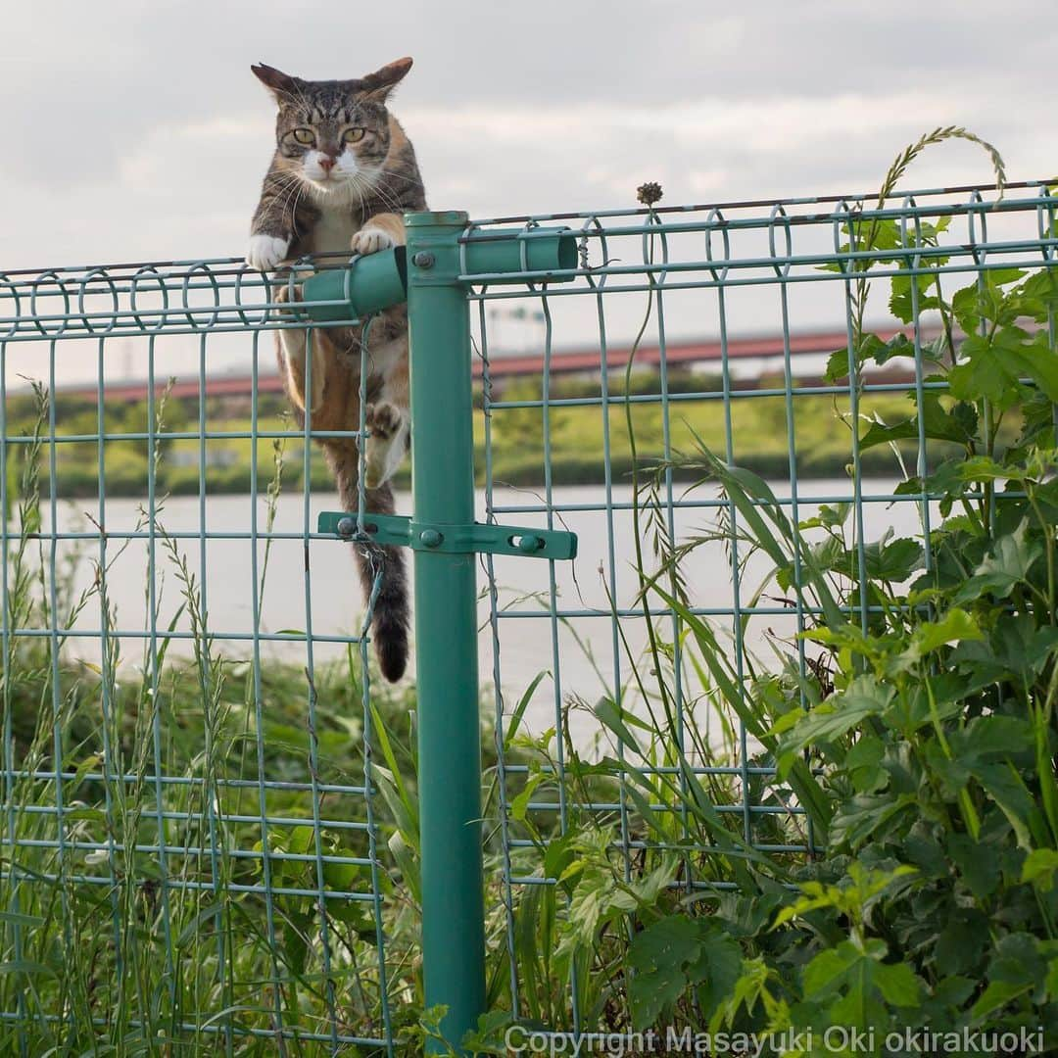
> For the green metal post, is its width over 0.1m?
no
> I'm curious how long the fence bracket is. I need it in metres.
0.22m
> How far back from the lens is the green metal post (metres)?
1.69m
